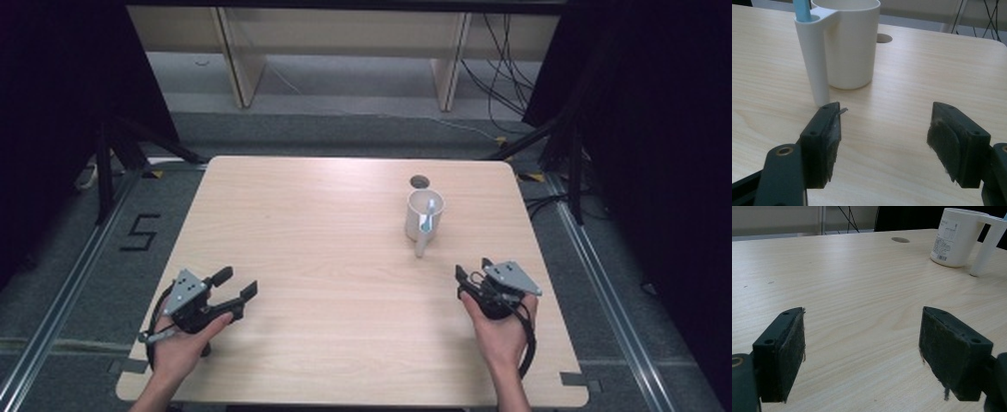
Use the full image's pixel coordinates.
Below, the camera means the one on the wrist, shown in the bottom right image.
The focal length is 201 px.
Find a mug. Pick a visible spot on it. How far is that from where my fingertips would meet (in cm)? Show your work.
Where the fingertips would meet: pixel (864, 319), depth ≈ 11.4 cm
Mug: pixel (956, 237), depth ≈ 35.9 cm
Forward = object depth − fingertip depth = 35.9 − 11.4 = 24.5 cm
Right of the fingertips ≈ 18.7 cm
Down from the fingertips ≈ -13.2 cm
Total distance = √(forward² + right² + down²) = √(24.5² + 18.7² + (-13.2)²) = 33.5 cm
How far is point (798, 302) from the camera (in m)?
0.25
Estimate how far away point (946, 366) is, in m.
0.08
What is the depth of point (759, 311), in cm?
22.5
